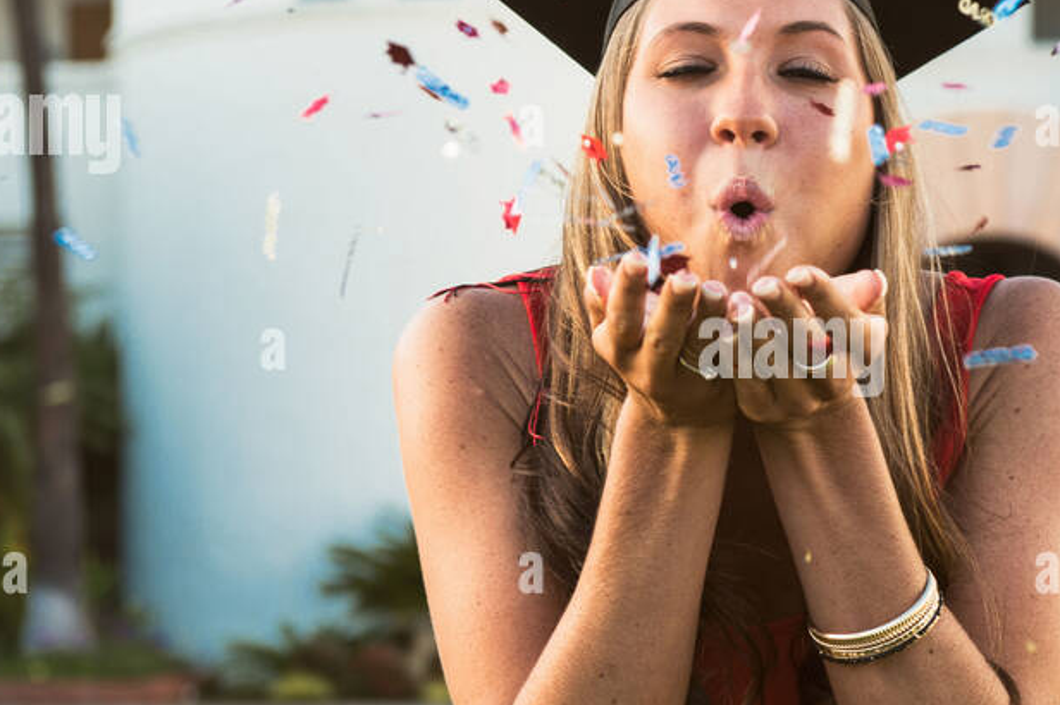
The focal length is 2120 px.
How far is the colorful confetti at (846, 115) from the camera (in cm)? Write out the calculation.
Edge pixels: (850, 79), (838, 163)
Real size ≈ 6.2 cm
Size in the image = √((850 - 838)² + (163 - 79)²) = 85 px
Distance from the camera = focal length × real size / size in the image = 2120 × 6.2 / 85 = 154.6 cm
